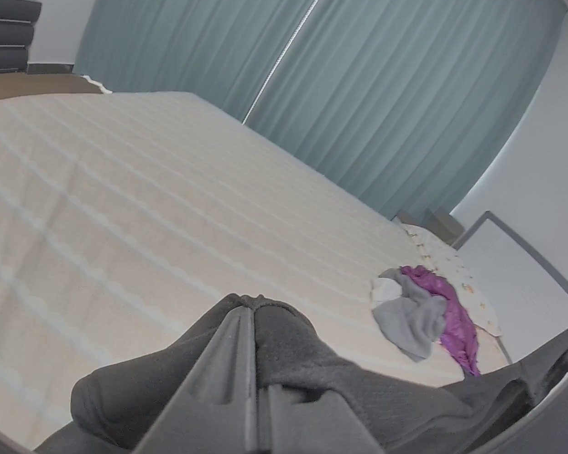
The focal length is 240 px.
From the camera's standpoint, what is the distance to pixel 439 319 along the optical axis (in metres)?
0.510

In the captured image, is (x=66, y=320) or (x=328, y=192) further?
(x=328, y=192)

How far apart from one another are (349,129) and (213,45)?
3.478 feet

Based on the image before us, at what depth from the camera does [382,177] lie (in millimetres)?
1603

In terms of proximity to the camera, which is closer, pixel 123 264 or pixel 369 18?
pixel 123 264

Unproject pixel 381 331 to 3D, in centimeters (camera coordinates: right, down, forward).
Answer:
(22.0, 23.8, 50.5)

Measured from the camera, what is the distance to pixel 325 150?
153.5 centimetres

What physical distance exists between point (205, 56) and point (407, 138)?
1470 millimetres

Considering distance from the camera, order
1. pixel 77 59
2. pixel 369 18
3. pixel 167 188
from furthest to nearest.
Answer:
pixel 77 59 → pixel 369 18 → pixel 167 188

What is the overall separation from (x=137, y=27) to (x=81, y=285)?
1918mm

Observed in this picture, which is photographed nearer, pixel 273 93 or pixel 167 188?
pixel 167 188

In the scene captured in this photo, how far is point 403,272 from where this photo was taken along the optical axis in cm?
67.6

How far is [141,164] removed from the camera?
0.439 meters

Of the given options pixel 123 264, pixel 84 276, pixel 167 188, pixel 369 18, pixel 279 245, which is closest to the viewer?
pixel 84 276

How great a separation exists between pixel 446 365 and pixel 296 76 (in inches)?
61.73

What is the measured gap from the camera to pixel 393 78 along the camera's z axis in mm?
1257

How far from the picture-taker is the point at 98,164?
0.357m

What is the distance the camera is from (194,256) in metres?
0.364

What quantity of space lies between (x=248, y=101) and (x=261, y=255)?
128.7 cm

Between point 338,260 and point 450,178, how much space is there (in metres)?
1.506

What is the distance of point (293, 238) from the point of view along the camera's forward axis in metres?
0.590

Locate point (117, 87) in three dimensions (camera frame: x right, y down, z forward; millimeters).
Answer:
(-1287, -1061, 1363)

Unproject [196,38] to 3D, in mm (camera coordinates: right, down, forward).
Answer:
(-555, -1229, 1182)
